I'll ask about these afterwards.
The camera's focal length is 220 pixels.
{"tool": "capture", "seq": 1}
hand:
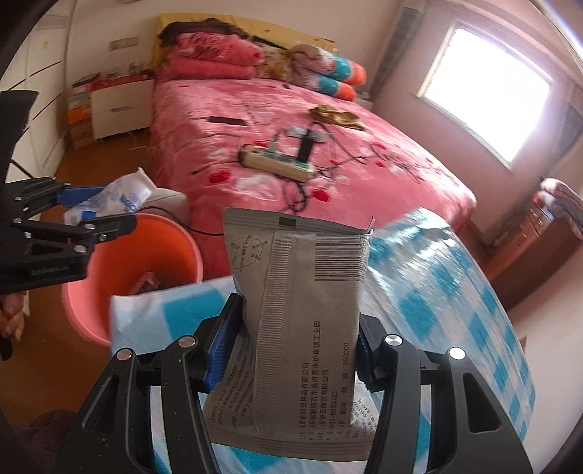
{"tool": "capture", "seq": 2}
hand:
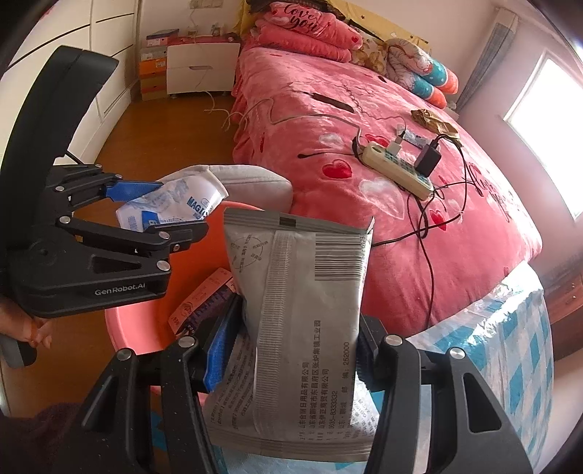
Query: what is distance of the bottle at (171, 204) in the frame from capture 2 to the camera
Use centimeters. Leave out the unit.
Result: 15.5
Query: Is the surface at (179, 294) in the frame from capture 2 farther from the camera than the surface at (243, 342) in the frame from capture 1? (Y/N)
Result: Y
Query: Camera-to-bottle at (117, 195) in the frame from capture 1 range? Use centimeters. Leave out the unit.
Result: 14.5
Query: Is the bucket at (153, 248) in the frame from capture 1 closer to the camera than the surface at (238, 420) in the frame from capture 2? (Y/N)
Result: N
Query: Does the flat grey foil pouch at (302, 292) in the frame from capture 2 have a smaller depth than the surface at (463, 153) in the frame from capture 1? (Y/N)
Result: Y
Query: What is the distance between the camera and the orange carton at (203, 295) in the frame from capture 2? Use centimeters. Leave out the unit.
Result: 30.5
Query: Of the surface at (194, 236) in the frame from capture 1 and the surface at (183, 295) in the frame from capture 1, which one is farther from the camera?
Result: surface at (194, 236) in the frame from capture 1
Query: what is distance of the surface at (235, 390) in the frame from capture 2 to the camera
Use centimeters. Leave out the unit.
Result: 8.5
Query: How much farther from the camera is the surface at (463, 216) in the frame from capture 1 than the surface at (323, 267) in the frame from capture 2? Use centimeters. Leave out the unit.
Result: 92.5
